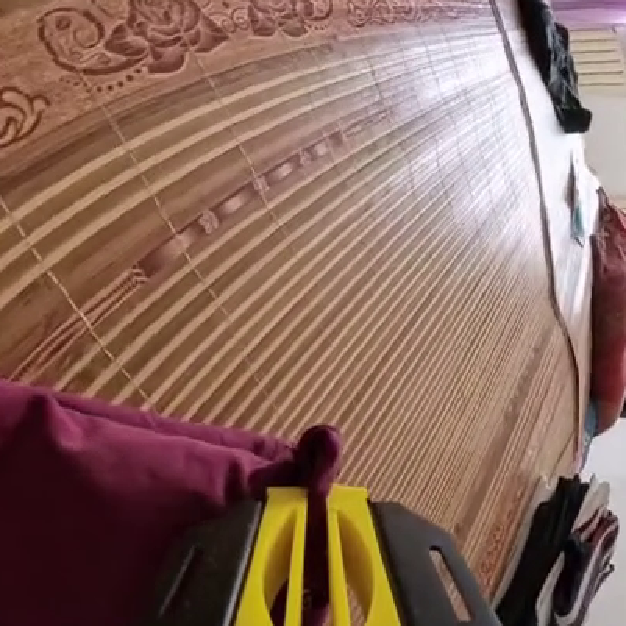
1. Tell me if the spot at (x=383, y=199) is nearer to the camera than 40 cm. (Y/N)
N
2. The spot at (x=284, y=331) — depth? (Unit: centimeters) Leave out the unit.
38.1
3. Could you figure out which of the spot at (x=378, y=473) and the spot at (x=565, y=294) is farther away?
spot at (x=565, y=294)
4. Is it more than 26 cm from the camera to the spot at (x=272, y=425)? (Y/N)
Y
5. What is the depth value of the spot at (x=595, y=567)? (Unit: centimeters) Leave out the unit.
86.4
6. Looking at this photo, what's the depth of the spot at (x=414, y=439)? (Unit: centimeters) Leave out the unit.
55.0
